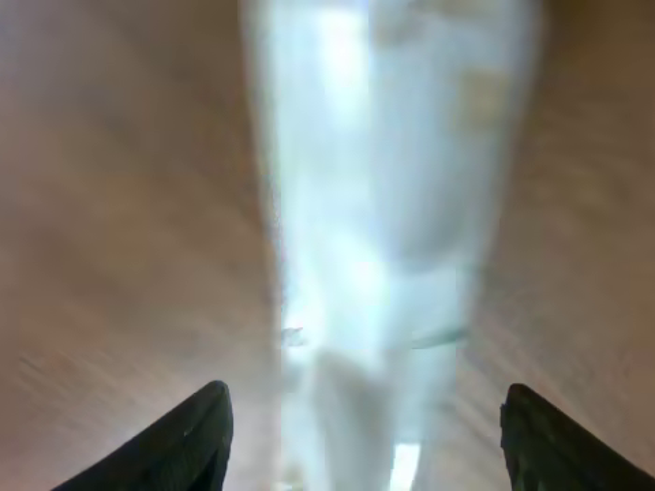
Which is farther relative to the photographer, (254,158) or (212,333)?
(212,333)

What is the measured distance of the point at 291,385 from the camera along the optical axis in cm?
15.8

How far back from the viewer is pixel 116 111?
0.119 meters

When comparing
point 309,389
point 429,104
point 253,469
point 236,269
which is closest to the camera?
point 429,104

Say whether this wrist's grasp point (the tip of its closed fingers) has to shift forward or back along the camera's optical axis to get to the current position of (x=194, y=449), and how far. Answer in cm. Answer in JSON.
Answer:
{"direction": "back", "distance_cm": 1.7}

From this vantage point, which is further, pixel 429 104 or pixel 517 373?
pixel 517 373

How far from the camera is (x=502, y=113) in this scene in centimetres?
11.2

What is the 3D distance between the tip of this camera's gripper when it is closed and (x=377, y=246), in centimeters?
5.1

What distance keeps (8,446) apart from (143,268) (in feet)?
0.342

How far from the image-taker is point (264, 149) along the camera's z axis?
0.396 feet

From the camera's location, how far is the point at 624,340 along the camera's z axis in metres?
0.142

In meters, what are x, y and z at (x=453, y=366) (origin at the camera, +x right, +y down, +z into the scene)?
(0.044, 0.042, 0.150)

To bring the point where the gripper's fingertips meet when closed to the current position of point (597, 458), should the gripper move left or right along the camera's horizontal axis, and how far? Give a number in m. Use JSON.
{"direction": "right", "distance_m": 0.031}

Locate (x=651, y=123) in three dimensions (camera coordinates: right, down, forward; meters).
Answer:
(0.086, -0.033, 0.110)

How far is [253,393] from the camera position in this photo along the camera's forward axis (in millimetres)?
160

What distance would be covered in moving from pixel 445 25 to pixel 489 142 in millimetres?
32

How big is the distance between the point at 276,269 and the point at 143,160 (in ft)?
0.156

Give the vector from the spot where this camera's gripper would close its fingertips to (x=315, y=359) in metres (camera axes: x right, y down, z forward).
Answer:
(-0.012, 0.004, 0.058)

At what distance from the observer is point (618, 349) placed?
0.471ft

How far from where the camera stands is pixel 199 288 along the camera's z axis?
142mm

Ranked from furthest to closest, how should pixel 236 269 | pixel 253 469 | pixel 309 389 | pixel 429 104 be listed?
pixel 253 469 → pixel 309 389 → pixel 236 269 → pixel 429 104

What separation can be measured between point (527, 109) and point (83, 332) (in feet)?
0.500

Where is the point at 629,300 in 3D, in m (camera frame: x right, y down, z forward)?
(0.098, 0.018, 0.135)

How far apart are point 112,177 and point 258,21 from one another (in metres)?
0.059

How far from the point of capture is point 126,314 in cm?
14.8

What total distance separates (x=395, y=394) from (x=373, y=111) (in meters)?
0.099

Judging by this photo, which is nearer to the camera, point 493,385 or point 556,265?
point 556,265
